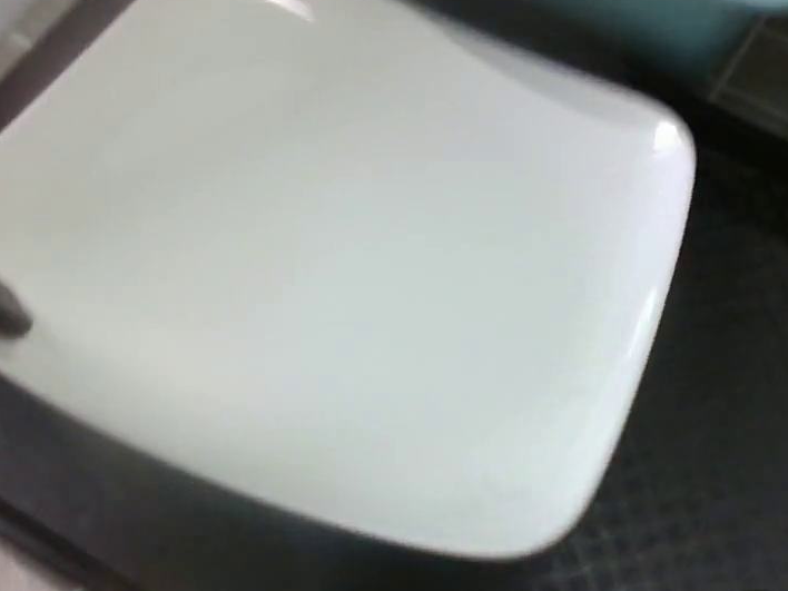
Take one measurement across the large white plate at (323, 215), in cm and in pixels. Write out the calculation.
Real size: about 25.2 cm
Edge pixels: (15, 122), (639, 375)
Size in pixels = sqrt((639 - 15)^2 + (375 - 122)^2) = 673 px
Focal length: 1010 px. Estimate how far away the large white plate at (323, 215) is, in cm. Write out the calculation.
Depth = focal length * real size / size in pixels = 1010 * 25.2 / 673 = 37.8 cm
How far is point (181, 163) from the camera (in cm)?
39.0
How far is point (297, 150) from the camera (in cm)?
40.3
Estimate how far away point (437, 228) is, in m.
0.40
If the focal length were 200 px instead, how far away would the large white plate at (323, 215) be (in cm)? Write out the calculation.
Depth = focal length * real size / size in pixels = 200 * 25.2 / 673 = 7.5 cm
